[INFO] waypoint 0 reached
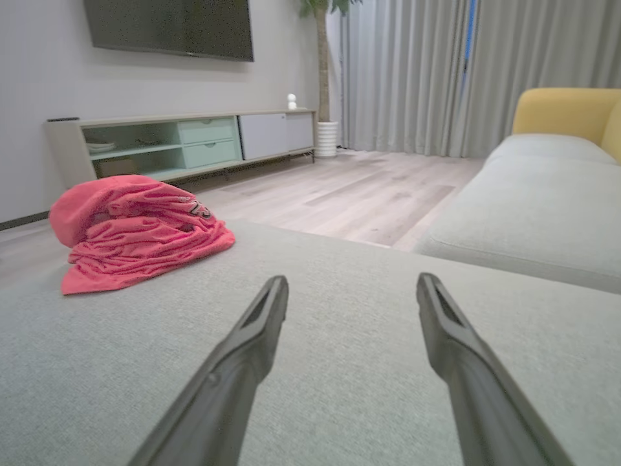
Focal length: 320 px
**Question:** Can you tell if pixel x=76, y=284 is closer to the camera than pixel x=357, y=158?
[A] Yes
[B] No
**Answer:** A

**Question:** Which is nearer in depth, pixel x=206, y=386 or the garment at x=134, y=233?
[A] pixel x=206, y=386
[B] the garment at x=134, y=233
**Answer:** A

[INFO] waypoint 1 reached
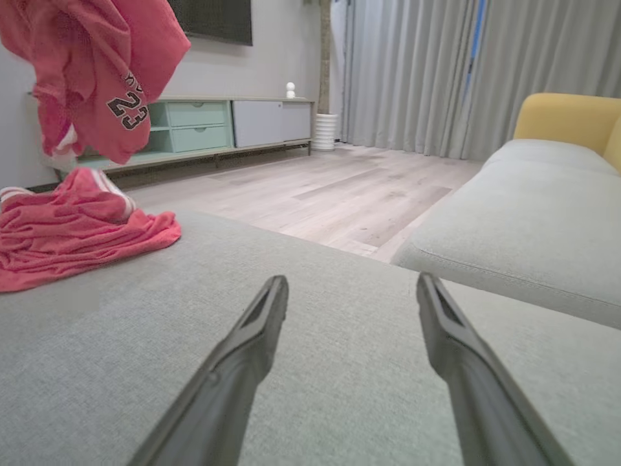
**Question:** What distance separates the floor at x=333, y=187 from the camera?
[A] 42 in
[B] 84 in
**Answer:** B

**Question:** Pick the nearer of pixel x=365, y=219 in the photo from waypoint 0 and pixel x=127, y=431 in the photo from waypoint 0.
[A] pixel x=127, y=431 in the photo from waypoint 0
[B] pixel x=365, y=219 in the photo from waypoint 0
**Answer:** A

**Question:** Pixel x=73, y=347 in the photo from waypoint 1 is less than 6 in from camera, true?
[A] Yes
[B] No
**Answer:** B

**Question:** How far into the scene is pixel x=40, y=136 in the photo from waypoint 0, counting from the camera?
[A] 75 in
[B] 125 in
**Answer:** A

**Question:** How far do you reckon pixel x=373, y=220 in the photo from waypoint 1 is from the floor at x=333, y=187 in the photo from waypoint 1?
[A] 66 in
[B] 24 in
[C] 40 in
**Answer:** B

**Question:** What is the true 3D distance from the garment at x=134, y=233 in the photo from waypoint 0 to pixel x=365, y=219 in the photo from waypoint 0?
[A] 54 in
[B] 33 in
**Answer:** A

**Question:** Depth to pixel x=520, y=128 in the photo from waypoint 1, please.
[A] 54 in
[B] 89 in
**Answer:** B

